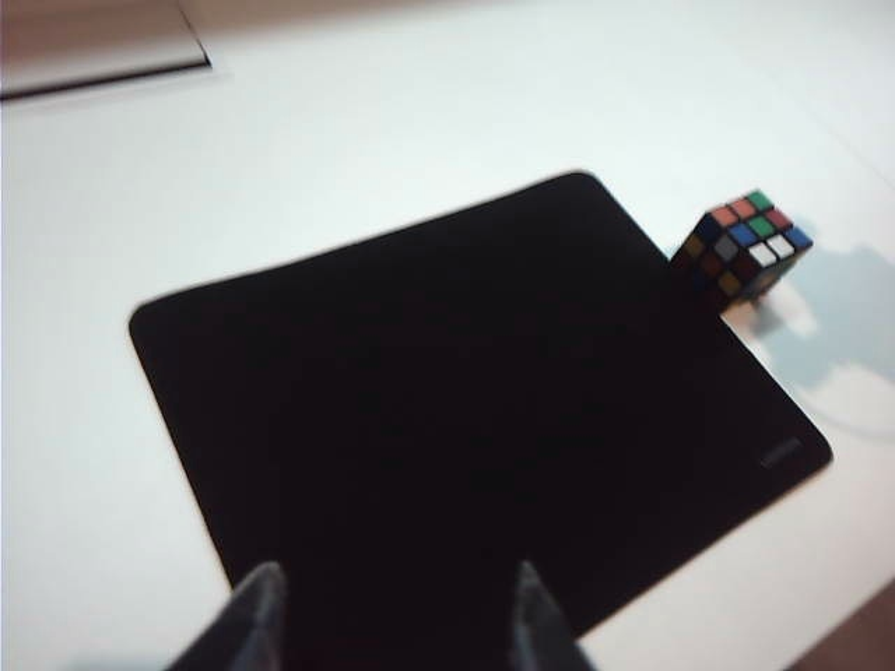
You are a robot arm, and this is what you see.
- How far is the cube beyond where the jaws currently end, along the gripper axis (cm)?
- 34.7 cm
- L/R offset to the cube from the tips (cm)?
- 19.9 cm right
